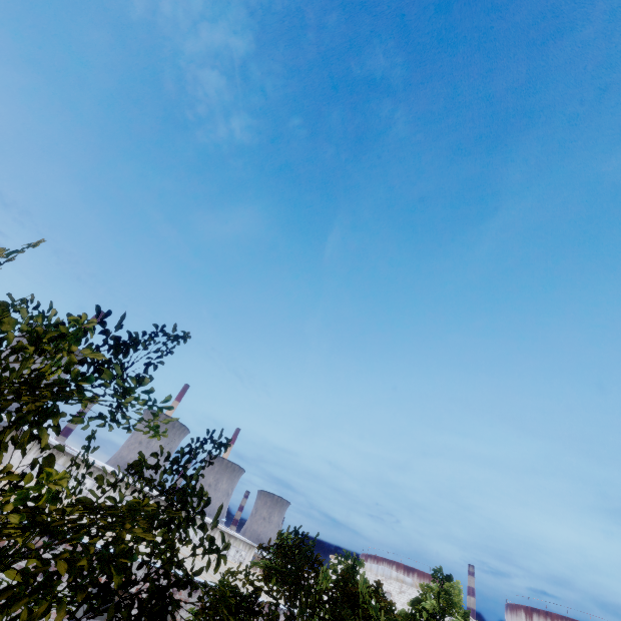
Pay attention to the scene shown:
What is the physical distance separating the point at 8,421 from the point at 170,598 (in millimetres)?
2215

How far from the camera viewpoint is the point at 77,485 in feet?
16.6

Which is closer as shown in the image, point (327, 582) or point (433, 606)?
point (327, 582)

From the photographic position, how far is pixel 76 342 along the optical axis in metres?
3.27

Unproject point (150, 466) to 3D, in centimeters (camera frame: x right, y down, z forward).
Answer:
(-253, 248, 507)

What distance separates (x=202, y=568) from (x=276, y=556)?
30.5 ft

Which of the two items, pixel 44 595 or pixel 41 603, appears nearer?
pixel 44 595

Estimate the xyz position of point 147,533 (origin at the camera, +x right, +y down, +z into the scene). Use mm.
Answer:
(-1496, 2054, 2936)

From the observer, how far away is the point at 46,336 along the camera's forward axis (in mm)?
3258

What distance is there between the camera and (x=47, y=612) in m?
2.18

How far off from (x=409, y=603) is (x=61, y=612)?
2776 cm

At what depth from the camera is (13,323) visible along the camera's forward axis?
4.51 meters

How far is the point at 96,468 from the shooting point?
28864 mm

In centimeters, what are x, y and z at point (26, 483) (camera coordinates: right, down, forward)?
(-220, 135, 249)

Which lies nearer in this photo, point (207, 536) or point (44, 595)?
point (44, 595)

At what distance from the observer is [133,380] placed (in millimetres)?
4458

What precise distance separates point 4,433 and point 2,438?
0.29 meters

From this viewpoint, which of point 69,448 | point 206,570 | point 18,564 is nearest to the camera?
point 206,570

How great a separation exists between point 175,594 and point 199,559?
4.88 meters

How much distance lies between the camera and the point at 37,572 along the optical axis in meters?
2.44

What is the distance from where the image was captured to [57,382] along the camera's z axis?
120 inches

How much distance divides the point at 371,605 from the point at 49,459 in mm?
10206

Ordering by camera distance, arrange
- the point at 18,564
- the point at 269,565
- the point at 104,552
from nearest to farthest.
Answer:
the point at 104,552 < the point at 18,564 < the point at 269,565
